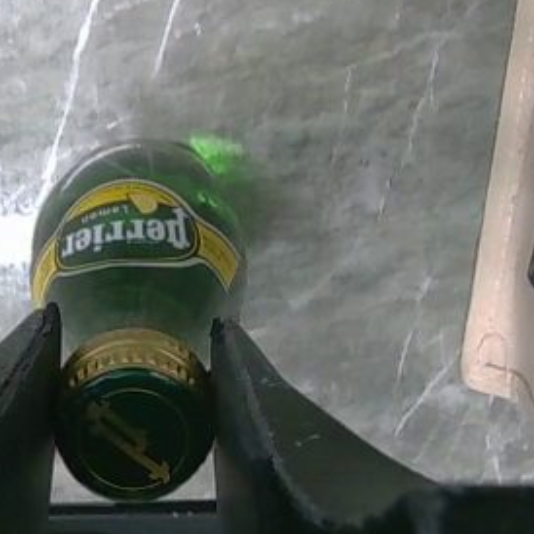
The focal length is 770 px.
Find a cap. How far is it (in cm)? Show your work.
Pixel: (137, 398)
Opposite edges: (57, 415), (211, 415)
Apparent size = 211 − 57 = 154 px
Actual size ≈ 1.9 cm
Depth = focal length × actual size / apparent size = 770 × 1.9 / 154 = 9.5 cm
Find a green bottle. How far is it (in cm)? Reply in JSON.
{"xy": [137, 258], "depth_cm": 17.3}
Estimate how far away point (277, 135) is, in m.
0.302
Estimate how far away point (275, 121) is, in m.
0.301
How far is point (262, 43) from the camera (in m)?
0.293
